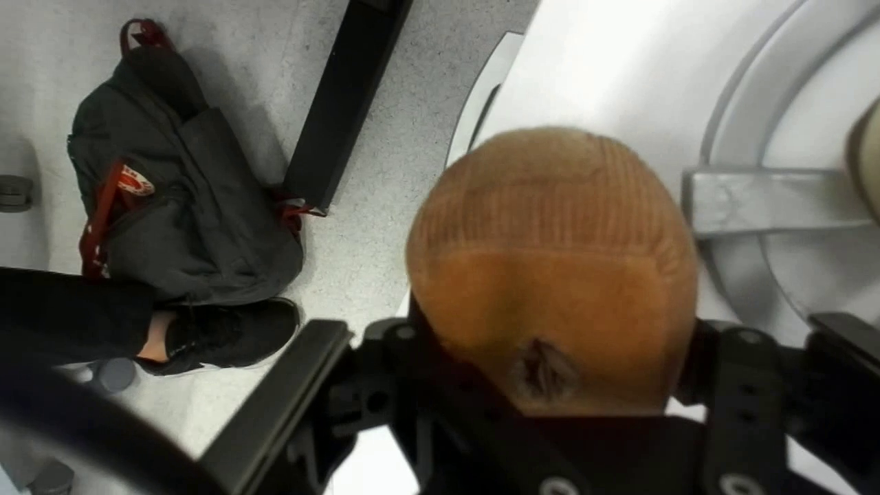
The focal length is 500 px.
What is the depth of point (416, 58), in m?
0.62
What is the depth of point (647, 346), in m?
0.11
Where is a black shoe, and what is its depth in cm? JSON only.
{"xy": [218, 337], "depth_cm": 68.3}
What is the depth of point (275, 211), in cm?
67.6
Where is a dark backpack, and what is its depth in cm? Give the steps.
Pixel: (188, 234)
Endpoints: (92, 93), (219, 304)
Apparent span = √((219 − 92)² + (304 − 93)²) = 246 px
True span ≈ 32.6 cm
Distance = focal length × true span / apparent span = 500 × 32.6 / 246 = 66.3 cm
